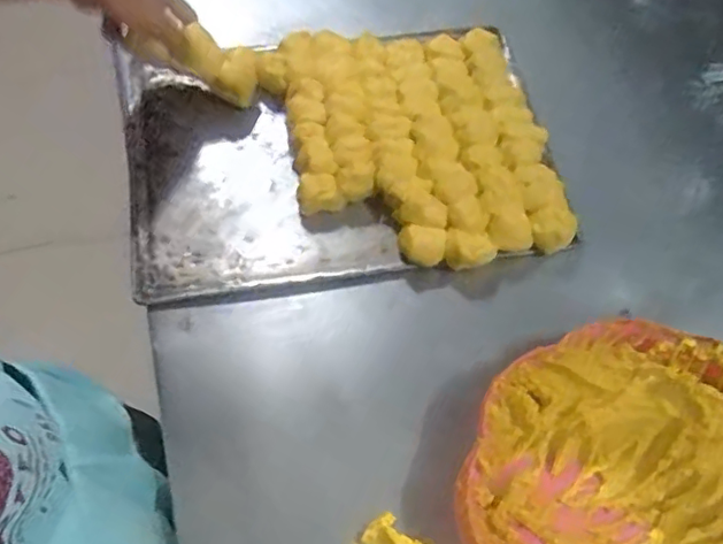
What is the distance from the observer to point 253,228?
2.263 ft

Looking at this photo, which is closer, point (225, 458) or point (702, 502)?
point (702, 502)

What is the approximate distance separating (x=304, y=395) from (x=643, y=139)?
0.68m

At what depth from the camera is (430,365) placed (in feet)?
1.99

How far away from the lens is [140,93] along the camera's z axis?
0.77 metres

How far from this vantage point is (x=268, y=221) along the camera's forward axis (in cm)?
69.4

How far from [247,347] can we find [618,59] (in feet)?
2.19

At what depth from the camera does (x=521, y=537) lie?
507 mm

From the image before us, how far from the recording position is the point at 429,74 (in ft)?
2.53

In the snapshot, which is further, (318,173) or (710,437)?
(318,173)

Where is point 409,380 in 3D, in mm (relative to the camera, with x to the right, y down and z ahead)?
(46, 102, 604)

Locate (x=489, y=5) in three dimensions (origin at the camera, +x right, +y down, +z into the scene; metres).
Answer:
(0.231, -0.477, 1.221)

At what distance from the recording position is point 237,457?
580 millimetres

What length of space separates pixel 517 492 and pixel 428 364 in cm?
14.5

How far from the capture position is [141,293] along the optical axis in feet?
2.08

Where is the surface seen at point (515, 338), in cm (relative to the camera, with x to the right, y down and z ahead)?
(14.6, 6.3, 60.4)

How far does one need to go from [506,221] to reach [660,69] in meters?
0.41

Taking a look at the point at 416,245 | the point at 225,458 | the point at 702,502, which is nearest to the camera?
the point at 702,502

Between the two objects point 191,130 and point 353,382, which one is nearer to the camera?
point 353,382

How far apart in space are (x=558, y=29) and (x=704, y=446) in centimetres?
72.9

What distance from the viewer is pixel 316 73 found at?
2.506ft

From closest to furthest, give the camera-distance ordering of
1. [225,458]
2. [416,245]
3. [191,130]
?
[225,458] → [416,245] → [191,130]

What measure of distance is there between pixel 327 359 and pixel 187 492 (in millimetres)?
173
